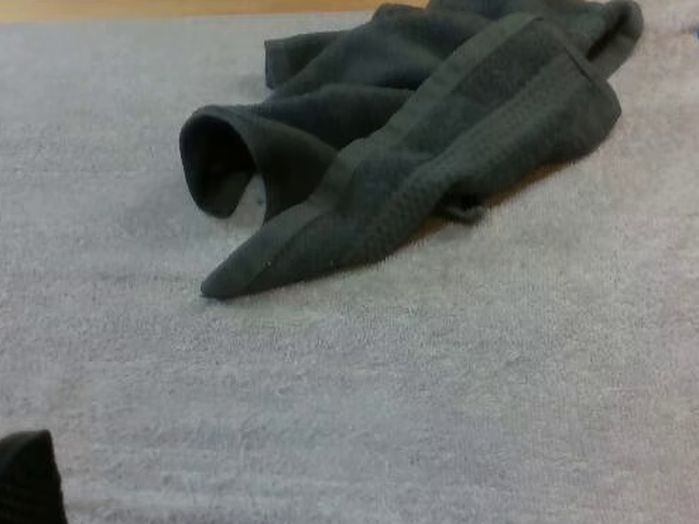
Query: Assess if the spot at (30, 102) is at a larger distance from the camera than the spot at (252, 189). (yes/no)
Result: Yes.
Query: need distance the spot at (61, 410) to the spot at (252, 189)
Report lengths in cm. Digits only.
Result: 18.5
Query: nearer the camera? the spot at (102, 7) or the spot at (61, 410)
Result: spot at (61, 410)
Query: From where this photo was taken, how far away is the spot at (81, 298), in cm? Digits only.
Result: 51.2
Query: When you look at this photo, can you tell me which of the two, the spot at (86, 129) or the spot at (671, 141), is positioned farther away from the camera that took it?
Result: spot at (86, 129)
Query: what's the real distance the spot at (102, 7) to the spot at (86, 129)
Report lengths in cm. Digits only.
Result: 17.7
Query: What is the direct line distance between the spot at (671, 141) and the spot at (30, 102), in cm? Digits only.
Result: 46.2
